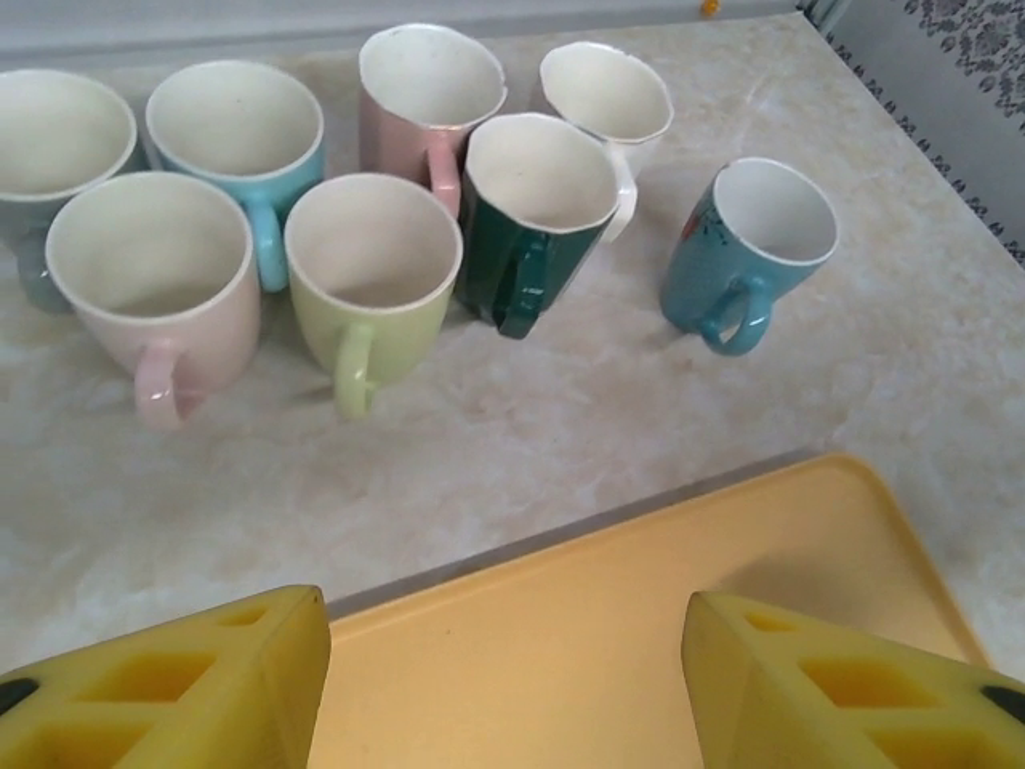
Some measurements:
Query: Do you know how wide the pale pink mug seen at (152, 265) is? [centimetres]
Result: About 8 cm across.
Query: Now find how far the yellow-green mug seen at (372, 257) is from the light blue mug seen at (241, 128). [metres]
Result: Close to 0.10 m.
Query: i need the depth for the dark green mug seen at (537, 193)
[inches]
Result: Close to 14 in.
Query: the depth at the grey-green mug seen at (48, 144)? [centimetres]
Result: Looks like 30 cm.
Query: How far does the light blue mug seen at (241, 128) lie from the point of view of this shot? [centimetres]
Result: Somewhere near 34 cm.
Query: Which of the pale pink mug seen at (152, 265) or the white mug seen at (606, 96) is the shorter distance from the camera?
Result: Should be the pale pink mug.
